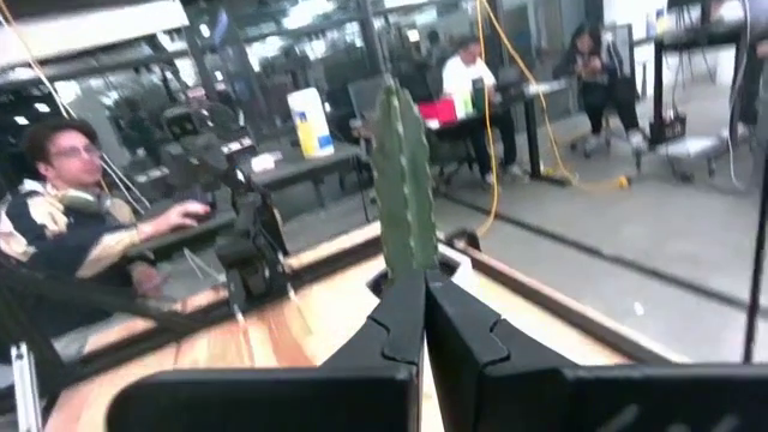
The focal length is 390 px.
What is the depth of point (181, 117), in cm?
59.0
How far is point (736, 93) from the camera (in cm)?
256.5
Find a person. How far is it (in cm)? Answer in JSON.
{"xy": [59, 216], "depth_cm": 123.1}
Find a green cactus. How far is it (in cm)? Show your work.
Position in the image: (406, 180)
Endpoints: (375, 184), (431, 179)
Size in the image = sqrt((431 - 375)**2 + (184 - 179)**2) = 56 px
Real size ~ 6.1 cm
Distance = focal length * real size / size in the image = 390 * 6.1 / 56 = 42.5 cm
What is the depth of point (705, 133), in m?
3.127
